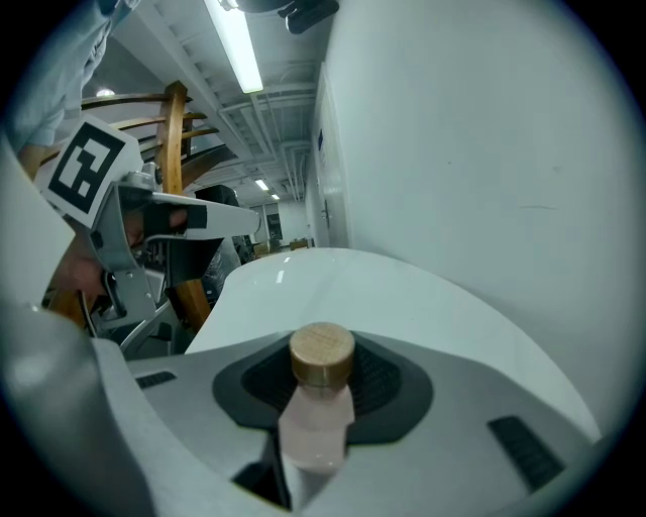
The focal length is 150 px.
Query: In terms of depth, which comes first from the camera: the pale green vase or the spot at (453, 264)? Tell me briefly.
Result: I can't tell, because I don't see any pale green vase.
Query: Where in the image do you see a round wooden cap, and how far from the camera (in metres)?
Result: (321, 354), 0.074 meters
